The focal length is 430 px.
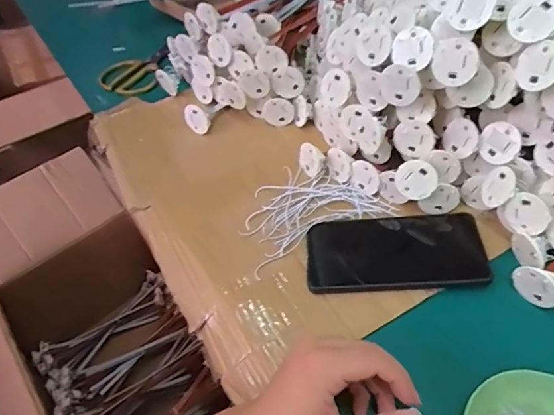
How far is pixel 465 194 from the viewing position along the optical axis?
43.8 centimetres

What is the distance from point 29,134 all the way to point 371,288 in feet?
4.92

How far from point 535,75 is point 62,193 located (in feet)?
3.80

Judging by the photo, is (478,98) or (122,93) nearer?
(478,98)

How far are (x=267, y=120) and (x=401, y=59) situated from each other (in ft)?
0.68

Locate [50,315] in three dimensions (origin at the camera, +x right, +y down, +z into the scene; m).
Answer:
(-0.602, 0.288, 1.169)

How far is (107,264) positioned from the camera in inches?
45.95

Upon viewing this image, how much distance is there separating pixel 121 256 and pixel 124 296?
0.15m

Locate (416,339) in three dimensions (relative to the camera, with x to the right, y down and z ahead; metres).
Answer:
(0.134, 0.125, 0.409)

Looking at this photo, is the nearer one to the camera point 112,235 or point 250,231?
point 250,231

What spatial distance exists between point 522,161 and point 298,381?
0.28m

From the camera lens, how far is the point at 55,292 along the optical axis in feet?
3.74

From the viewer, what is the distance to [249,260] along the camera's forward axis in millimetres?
435

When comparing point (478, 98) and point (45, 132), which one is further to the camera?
point (45, 132)

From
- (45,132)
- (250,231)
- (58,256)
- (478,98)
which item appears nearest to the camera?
(478,98)

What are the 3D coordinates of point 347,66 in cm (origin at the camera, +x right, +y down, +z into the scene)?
(7.4, -14.7, 45.0)

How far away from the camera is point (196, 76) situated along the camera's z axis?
22.87 inches

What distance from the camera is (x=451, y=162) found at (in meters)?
0.41

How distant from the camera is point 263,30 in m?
0.56

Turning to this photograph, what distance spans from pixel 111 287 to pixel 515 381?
1113 mm

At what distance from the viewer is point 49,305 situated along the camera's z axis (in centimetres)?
115.3

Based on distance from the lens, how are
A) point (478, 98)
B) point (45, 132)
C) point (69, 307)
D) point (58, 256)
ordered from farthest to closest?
1. point (45, 132)
2. point (69, 307)
3. point (58, 256)
4. point (478, 98)

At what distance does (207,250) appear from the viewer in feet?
1.51
